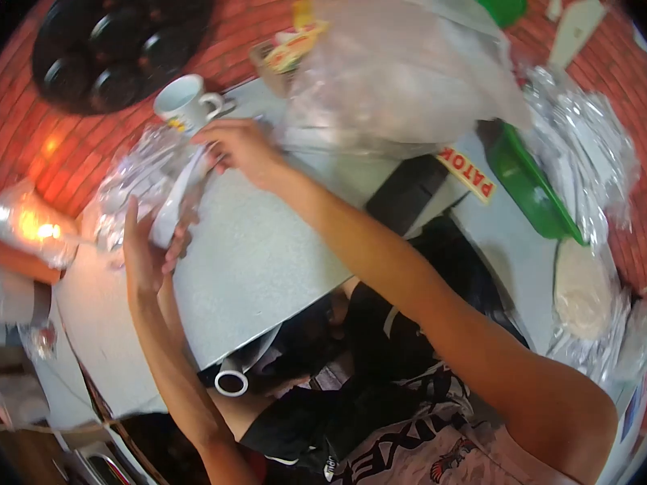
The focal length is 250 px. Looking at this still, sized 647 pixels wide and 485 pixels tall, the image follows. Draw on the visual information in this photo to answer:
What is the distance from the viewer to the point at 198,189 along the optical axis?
0.365 metres

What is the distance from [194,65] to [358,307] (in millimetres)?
584

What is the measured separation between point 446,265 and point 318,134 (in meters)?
0.539

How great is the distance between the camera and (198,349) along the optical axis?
0.318 meters

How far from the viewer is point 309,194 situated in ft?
1.012

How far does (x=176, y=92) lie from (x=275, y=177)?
243 mm

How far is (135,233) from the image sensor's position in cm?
25.8

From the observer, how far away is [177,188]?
0.972 ft

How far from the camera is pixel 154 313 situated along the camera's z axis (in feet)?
0.871

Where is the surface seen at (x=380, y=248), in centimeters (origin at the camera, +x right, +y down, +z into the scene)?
(7.0, 0.8, 29.8)

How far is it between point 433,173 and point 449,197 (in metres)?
0.107

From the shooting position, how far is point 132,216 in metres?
0.254

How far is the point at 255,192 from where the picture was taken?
371 mm

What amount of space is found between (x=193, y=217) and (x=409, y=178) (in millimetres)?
398

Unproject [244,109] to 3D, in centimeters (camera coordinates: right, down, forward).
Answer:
(-15.7, -26.5, 42.5)

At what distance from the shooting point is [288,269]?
1.156 feet

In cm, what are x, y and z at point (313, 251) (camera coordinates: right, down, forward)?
(-1.5, 1.3, 35.7)

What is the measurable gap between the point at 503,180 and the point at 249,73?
21.40 inches

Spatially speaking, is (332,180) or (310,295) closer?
(310,295)
